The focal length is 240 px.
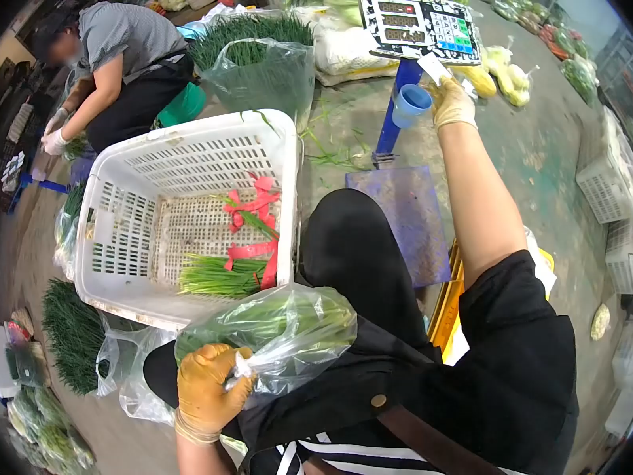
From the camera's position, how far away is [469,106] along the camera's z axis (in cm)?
26.9

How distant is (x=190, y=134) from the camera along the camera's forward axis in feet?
1.701

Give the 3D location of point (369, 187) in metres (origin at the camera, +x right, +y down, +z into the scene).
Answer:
(0.160, -0.149, 0.713)

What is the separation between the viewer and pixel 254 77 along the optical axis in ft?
1.809

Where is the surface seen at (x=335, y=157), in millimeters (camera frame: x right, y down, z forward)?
(67, -279, 815)

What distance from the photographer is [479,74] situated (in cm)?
69.7

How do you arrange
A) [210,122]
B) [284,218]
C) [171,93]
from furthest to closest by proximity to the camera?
[171,93] > [210,122] > [284,218]

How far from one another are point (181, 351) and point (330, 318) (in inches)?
9.65

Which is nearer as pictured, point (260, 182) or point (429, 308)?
point (429, 308)

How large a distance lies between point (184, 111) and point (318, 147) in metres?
0.643

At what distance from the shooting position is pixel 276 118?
0.470 meters

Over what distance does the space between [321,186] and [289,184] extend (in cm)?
37.3

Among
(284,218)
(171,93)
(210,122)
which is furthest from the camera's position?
(171,93)

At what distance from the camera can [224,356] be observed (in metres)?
0.245

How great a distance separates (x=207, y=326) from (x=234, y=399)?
11.9cm

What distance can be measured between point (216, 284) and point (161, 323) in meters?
0.319

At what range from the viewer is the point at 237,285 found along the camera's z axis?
730 mm

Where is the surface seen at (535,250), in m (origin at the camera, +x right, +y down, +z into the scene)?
(0.621, 0.041, 0.480)

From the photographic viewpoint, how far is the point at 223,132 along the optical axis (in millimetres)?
527

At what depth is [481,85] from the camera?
28.20 inches

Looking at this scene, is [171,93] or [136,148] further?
[171,93]

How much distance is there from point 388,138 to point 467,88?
1.794ft

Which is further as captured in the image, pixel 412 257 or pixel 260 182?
pixel 260 182
